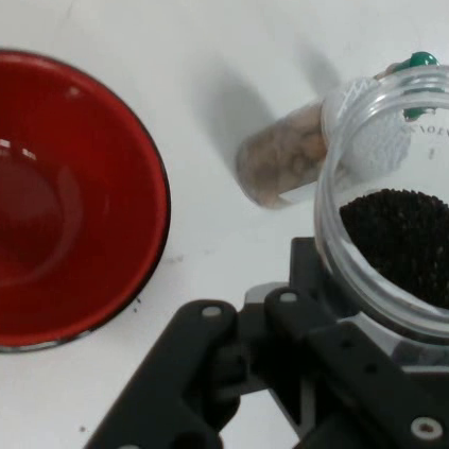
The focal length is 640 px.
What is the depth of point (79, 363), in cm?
38.2
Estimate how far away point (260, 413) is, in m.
0.447
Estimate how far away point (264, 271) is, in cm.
47.6
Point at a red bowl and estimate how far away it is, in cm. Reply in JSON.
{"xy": [69, 191], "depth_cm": 38.9}
